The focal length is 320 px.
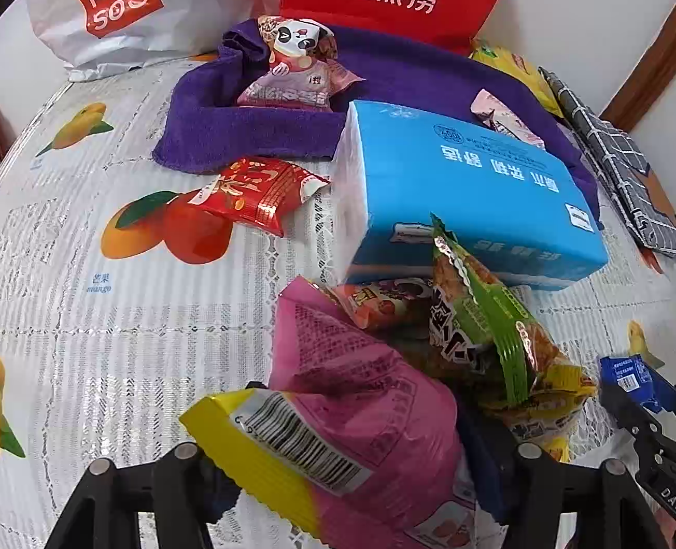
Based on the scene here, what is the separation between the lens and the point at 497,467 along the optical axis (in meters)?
0.063

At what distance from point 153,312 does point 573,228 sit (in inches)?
8.70

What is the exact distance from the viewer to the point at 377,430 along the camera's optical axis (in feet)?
0.229

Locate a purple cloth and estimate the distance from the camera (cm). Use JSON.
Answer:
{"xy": [238, 121], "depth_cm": 16.2}

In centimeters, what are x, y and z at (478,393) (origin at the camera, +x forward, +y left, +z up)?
(9.8, -4.9, -4.1)

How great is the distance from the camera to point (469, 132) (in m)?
0.148

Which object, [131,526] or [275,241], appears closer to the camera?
[131,526]

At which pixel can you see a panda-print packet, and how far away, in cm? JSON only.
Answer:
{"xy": [299, 70], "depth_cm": 18.1}

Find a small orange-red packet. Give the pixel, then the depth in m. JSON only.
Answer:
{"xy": [388, 303], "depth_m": 0.133}

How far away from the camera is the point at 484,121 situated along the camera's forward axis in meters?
0.268

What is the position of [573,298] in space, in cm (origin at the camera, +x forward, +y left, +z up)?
(19.0, -17.4, -1.4)

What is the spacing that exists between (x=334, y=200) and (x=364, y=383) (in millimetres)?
116

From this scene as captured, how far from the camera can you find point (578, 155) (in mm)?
231

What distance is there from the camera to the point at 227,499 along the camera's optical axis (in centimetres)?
6.8

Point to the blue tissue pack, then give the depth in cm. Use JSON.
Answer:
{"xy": [465, 189], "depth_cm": 12.6}

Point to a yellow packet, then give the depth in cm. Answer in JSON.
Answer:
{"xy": [553, 387], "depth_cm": 8.5}

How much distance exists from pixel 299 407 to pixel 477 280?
2.72 inches

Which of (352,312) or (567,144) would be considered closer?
(352,312)

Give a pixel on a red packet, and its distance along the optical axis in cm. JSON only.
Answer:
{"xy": [253, 194], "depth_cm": 14.5}

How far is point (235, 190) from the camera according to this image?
146 millimetres

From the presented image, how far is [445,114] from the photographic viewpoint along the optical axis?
0.263m

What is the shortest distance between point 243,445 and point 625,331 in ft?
0.978
